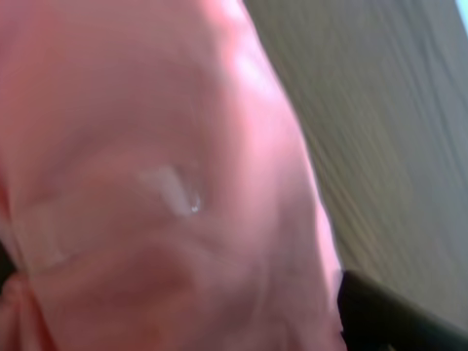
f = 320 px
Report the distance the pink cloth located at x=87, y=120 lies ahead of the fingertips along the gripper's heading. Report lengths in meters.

~0.038 meters

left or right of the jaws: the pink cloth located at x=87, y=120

left

